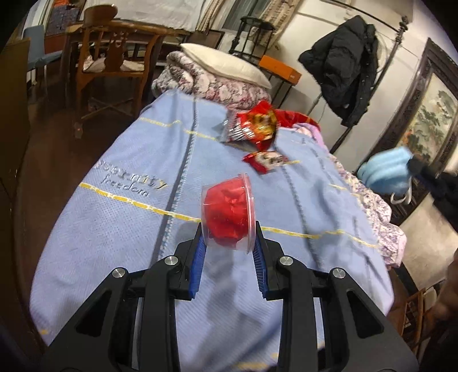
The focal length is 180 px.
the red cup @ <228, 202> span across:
1.2 in
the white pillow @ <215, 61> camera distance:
34.2 in
